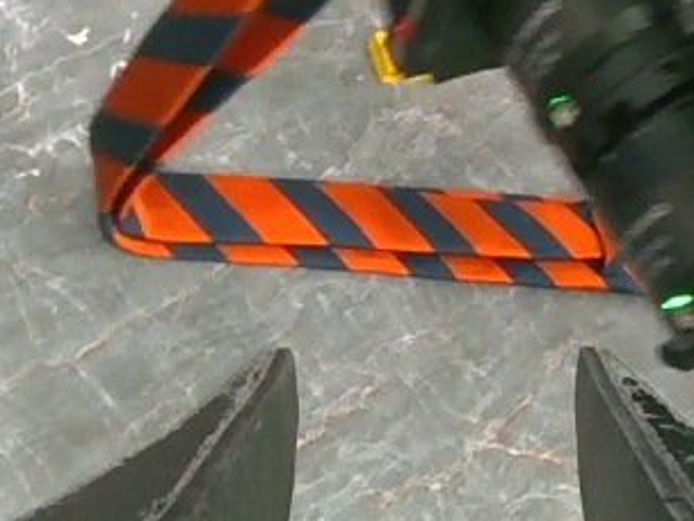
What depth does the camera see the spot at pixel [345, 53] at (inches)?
21.0 inches

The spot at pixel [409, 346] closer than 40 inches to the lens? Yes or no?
yes

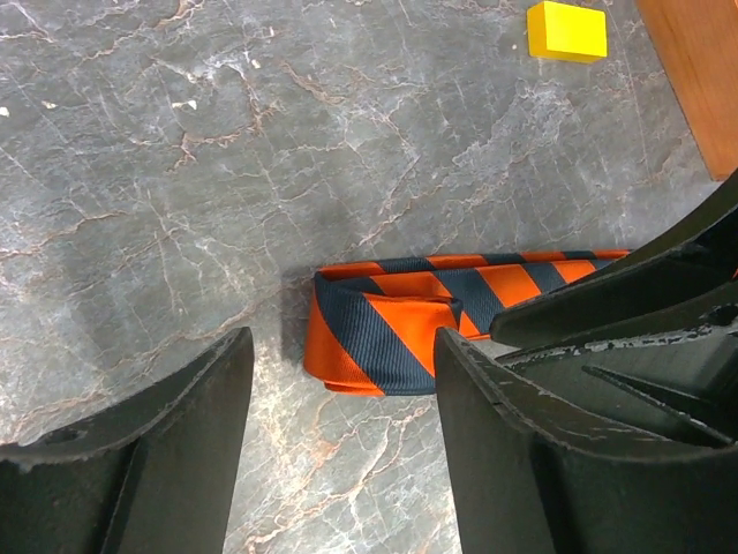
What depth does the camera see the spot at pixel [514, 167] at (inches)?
10.6 inches

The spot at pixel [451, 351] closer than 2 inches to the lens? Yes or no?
no

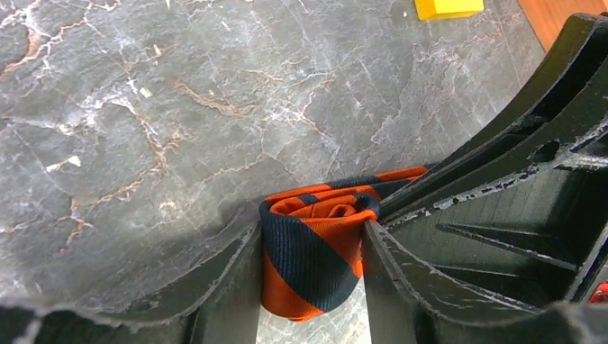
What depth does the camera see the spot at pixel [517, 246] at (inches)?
5.4 inches

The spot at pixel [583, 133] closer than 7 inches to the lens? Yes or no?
yes

